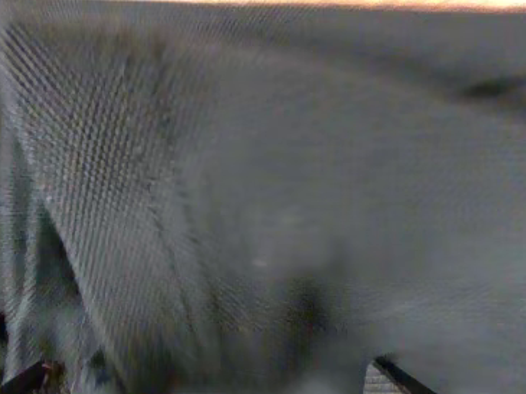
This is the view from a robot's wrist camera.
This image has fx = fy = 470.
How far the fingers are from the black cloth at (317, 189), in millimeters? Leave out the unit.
55
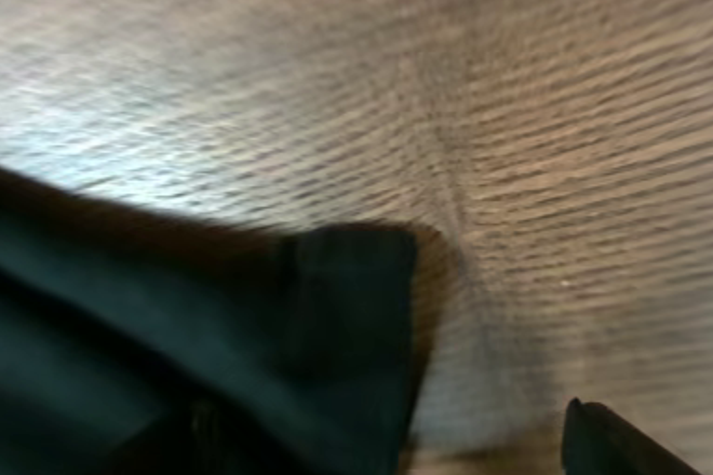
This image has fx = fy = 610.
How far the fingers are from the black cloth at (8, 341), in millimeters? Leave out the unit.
92
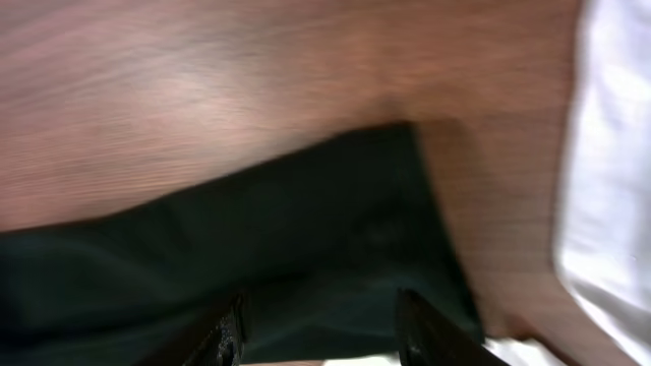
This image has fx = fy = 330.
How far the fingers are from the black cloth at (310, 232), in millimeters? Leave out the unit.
99
